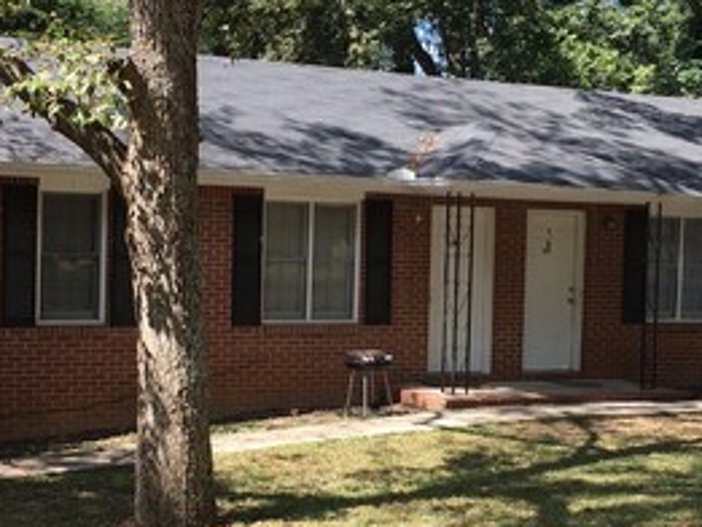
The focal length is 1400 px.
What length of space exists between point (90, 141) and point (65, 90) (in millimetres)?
1034

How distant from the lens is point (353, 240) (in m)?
15.7

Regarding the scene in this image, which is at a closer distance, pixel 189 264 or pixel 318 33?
pixel 189 264

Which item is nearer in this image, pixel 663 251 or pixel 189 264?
pixel 189 264

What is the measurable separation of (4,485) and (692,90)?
20.8m

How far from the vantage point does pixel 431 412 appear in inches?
588

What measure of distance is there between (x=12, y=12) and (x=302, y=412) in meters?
5.79

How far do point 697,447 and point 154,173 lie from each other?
649 centimetres

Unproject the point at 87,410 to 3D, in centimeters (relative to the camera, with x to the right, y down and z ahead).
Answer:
(-263, 146, 1381)

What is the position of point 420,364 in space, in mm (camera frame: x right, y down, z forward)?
(792, 1158, 16108)

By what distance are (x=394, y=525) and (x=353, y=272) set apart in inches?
266

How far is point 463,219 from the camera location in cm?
1645

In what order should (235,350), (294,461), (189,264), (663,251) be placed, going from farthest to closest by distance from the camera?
(663,251) > (235,350) > (294,461) > (189,264)

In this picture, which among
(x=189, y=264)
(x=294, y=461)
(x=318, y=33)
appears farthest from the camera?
(x=318, y=33)

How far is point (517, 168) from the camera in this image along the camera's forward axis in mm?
16086

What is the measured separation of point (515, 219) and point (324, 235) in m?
2.67

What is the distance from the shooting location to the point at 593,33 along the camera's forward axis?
30797 millimetres

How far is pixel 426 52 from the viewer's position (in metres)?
30.7

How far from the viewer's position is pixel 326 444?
41.7 ft

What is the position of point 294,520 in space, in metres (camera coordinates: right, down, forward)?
(-0.38, 1.70, 9.24)

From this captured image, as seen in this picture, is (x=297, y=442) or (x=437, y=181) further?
(x=437, y=181)

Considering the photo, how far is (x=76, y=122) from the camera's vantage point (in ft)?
27.0

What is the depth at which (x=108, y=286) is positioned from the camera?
13.9 metres
